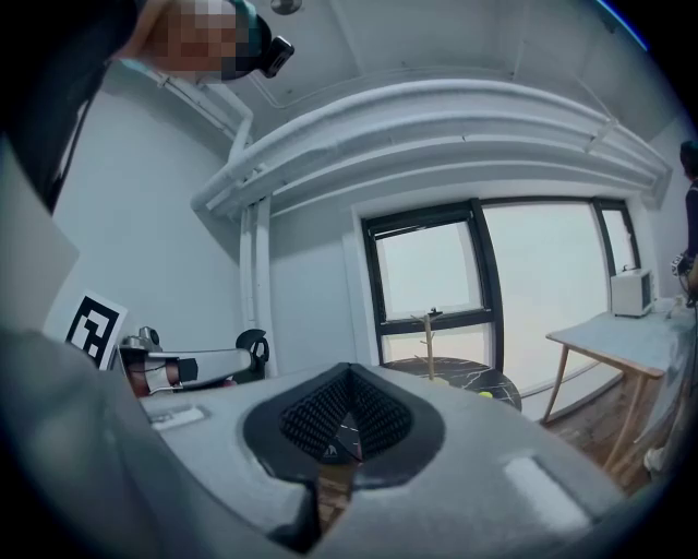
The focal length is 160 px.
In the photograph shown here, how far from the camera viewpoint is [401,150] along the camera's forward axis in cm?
85.7

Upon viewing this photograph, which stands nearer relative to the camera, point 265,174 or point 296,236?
point 265,174

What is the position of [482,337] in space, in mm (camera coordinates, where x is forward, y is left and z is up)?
(1038, -1030, -437)

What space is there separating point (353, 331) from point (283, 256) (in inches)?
31.05

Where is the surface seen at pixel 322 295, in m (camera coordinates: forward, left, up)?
(1.101, 0.187, -0.093)

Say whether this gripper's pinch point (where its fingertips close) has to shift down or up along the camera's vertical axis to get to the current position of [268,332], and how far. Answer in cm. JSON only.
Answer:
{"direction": "down", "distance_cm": 28.6}

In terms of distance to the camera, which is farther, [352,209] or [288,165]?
[352,209]

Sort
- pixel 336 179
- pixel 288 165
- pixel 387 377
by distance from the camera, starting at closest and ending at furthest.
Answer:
1. pixel 387 377
2. pixel 288 165
3. pixel 336 179

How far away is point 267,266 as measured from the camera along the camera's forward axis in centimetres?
106.2

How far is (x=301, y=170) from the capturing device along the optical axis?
2.871 ft

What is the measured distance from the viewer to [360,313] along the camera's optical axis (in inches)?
39.51

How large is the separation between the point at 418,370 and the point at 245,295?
120.1cm

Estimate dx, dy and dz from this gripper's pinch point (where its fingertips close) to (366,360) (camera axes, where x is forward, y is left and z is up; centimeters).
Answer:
(86.8, -11.4, -44.6)

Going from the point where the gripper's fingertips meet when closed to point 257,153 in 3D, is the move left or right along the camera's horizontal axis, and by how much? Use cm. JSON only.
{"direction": "left", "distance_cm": 49.4}

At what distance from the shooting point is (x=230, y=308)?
3.940 feet

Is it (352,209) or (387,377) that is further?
(352,209)

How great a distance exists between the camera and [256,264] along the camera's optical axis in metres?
1.026

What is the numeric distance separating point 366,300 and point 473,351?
0.954 meters

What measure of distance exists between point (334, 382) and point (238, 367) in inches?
4.50

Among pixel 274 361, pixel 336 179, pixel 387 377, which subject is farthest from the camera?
pixel 336 179

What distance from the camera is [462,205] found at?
3.561ft

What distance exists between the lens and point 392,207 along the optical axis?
3.853 feet

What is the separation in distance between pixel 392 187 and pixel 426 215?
38.8 cm

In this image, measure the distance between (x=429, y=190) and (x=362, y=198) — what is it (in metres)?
0.451

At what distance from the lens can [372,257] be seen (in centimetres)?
128.4

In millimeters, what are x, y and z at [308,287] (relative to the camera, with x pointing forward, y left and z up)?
(1142, 296, -43)

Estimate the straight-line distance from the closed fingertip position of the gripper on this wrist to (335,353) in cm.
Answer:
103.6
